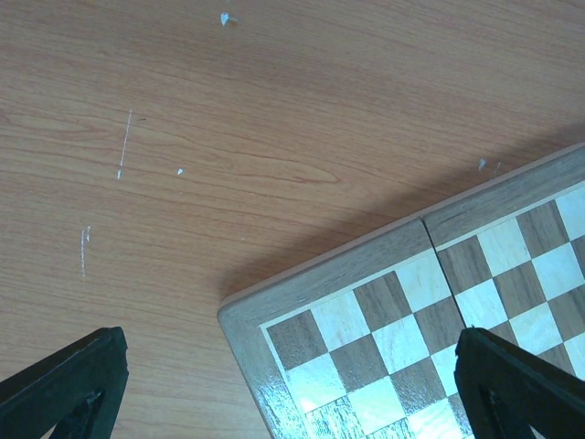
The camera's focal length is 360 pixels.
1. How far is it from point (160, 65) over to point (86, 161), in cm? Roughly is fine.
It's about 8 centimeters.
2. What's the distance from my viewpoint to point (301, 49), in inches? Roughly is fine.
Roughly 10 inches from the viewpoint.
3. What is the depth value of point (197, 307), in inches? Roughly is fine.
The camera is 10 inches from point (197, 307).
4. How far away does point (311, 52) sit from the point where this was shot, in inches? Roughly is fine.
It's 10 inches away.
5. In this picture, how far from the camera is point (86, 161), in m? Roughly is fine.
About 0.23 meters from the camera.
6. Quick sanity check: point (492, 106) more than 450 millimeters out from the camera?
no
